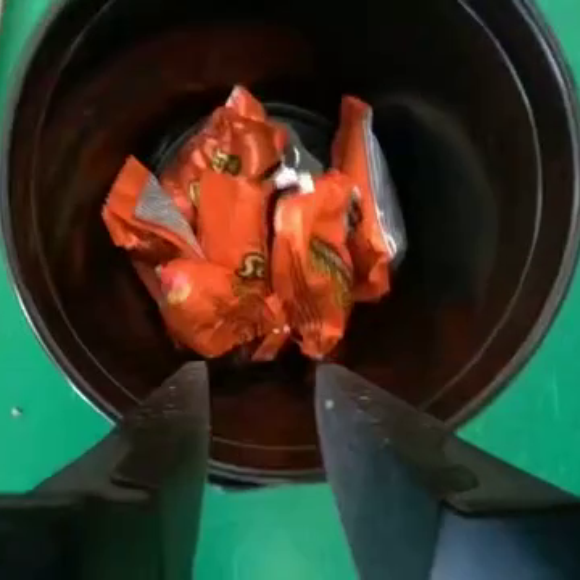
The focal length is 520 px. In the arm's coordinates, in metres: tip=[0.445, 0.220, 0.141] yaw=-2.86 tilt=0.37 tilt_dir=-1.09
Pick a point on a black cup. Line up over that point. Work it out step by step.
Black cup: pixel (136, 63)
Spot straight below the gripper: (262, 348)
Gap right in the image ~ -0.041 m
Gap up in the image ~ 0.094 m
Image right, in the arm's axes = (cos(yaw), sin(yaw)) = (cos(-2.86), sin(-2.86)) = (-0.961, -0.278)
Image up, in the arm's axes = (-sin(yaw), cos(yaw)) = (0.278, -0.961)
Move = gap right * image right + gap up * image up = -0.041 * (-0.961, -0.278) + 0.094 * (0.278, -0.961) = (0.066, -0.079) m
Target = tip + move = (0.445, 0.220) + (0.066, -0.079) = (0.511, 0.141) m
Distance to move = sqrt(0.066**2 + (-0.079)**2) = 0.103 m
Lined up before the move (within 0.02 m)? 0.103 >= 0.02, so no
